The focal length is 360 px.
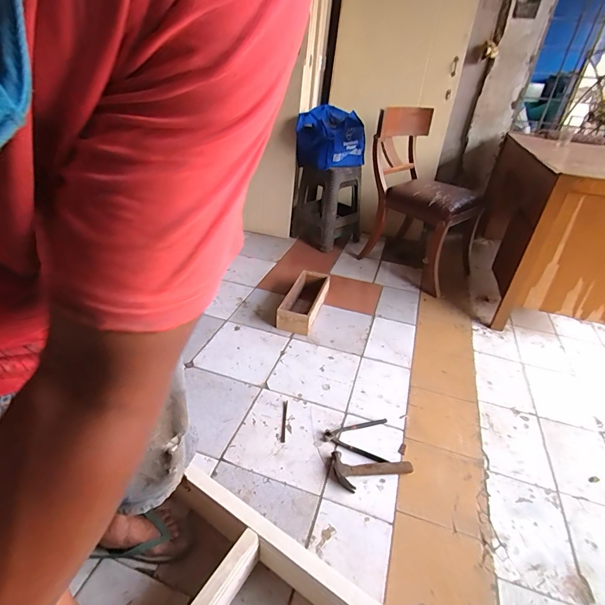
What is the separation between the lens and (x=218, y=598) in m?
0.725

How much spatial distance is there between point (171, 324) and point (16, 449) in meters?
0.119

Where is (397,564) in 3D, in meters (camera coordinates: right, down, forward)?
(0.237, 0.653, 0.897)

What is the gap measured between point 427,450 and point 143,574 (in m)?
0.852

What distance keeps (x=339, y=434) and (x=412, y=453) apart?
0.778 feet

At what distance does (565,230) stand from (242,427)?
1.472 m

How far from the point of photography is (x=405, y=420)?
1266mm

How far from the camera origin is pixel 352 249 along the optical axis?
2.406 meters

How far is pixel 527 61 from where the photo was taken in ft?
7.129

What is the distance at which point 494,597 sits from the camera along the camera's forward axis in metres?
0.850

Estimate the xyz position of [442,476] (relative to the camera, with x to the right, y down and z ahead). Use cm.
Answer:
(42.4, 52.7, 109.1)

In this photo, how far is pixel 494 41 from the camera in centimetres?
215.1

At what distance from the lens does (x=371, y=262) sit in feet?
7.398

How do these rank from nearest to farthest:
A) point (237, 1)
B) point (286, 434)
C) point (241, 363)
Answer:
point (237, 1) < point (286, 434) < point (241, 363)

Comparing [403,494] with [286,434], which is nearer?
[403,494]

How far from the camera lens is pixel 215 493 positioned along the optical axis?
0.873 m

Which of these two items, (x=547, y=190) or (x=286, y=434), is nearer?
(x=286, y=434)

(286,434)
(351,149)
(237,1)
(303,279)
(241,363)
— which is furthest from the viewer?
(351,149)

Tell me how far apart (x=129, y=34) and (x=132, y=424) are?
19.5 centimetres

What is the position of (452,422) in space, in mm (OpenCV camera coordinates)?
(530, 425, 1275)

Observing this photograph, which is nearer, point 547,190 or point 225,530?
point 225,530

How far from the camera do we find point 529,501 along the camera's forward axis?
1.049m

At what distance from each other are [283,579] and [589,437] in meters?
1.144
